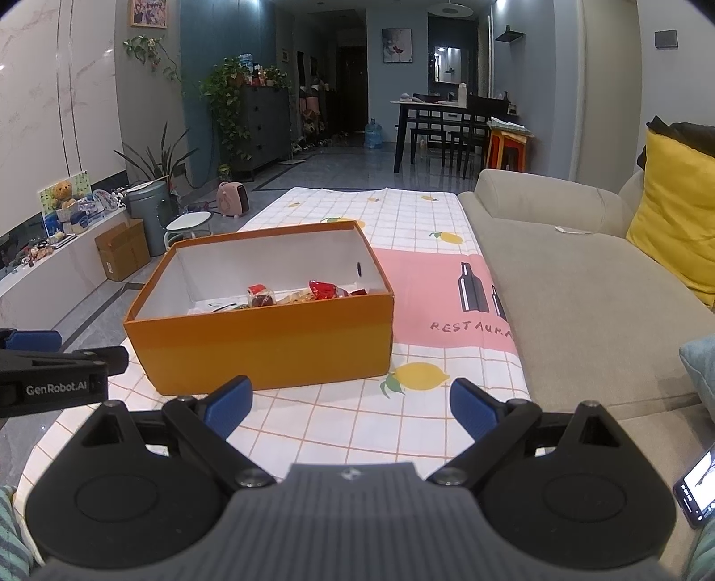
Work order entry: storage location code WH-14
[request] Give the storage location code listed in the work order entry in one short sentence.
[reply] The storage location code is WH-14.
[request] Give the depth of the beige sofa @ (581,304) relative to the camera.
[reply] Looks like 0.52 m.
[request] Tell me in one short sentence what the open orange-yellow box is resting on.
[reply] The box is on a table covered with a lemon-print cloth.
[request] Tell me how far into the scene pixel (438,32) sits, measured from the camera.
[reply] Estimated at 3.76 m.
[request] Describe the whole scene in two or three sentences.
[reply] A black gripper points toward a table covered with a white checked cloth printed with lemons, on which sits an open orange-yellow box holding a few packaged items. A beige sofa with a yellow cushion is on the right. Behind them, a tiled room leads to a tall dark table with chairs, and there are green plants on the left.
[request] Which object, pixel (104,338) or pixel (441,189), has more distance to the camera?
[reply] Pixel (441,189) lies farther out.
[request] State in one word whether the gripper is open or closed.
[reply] Open
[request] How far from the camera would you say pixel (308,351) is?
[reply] Somewhere near 0.36 m.
